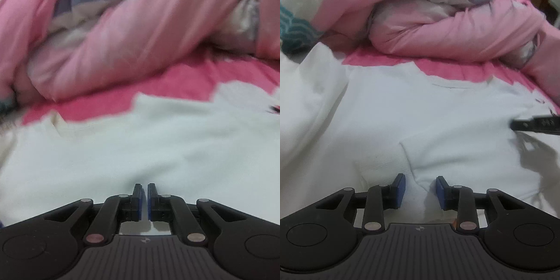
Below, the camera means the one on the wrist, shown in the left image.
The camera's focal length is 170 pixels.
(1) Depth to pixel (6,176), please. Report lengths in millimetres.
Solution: The camera is 222 millimetres from pixel (6,176).
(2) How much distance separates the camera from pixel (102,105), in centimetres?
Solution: About 25 centimetres from the camera.
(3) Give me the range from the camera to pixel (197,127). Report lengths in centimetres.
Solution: 17 centimetres or so.
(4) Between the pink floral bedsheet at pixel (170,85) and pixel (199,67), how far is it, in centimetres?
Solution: Roughly 7 centimetres in a straight line.
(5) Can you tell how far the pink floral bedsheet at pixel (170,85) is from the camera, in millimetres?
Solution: 239 millimetres from the camera.
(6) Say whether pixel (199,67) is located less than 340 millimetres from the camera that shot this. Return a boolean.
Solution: True
